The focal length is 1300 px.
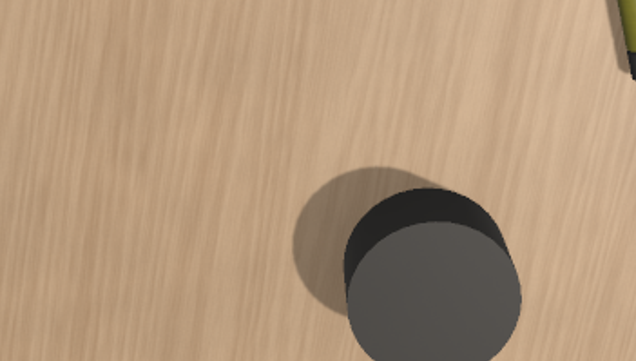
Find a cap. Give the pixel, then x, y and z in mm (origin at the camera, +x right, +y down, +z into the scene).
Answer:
[430, 285], at (30, 28, 350)

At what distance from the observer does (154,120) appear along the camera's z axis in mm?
358

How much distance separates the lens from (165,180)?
1.196 feet

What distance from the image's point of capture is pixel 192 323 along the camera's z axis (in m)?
0.381

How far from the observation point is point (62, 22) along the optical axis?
0.348 m

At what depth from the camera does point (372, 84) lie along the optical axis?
0.356 m

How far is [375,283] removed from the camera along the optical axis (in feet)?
1.147
